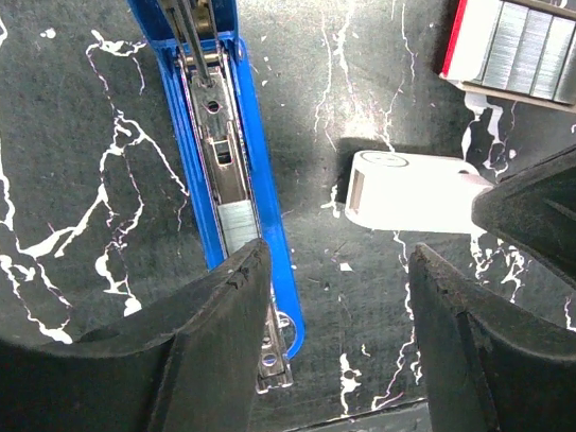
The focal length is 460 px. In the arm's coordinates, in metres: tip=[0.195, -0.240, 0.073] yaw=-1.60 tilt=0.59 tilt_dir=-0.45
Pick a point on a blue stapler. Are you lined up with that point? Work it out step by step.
Blue stapler: pixel (239, 217)
Spot straight below the gripper: (303, 194)
Error right in the picture ≈ -0.029 m
Error up in the picture ≈ 0.003 m
Picture right, in the arm's axes = (cos(yaw), sin(yaw)) = (cos(-1.60), sin(-1.60)) = (-0.029, -1.000)
Picture up, in the arm's axes = (-sin(yaw), cos(yaw)) = (1.000, -0.029)
Move = error right × picture right + error up × picture up = -0.029 × (-0.029, -1.000) + 0.003 × (1.000, -0.029) = (0.004, 0.029) m
Target = tip + move = (0.195, -0.240) + (0.004, 0.029) = (0.199, -0.211) m
Length of the move = √(0.004² + 0.029²) = 0.029 m
Lined up (within 0.02 m)? 0.029 ≥ 0.02, so no
